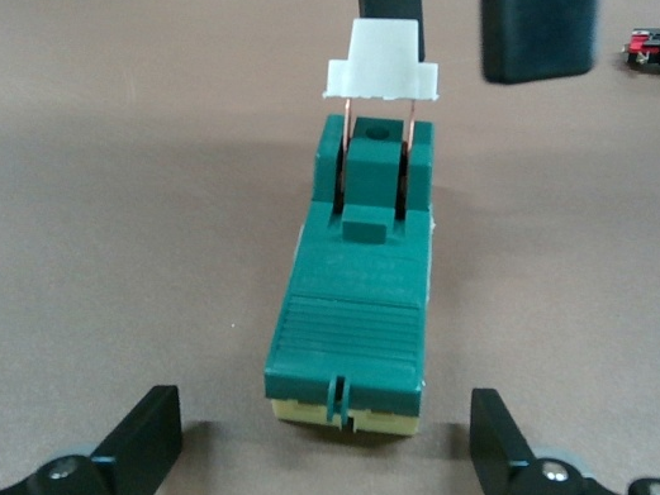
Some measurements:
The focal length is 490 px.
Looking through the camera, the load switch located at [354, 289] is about 152 millimetres away.
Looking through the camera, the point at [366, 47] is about 164 millimetres away.
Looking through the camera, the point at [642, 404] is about 154 millimetres away.
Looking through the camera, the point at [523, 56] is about 109 millimetres away.
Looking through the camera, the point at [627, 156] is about 241 millimetres away.
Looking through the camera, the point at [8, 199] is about 235 millimetres away.
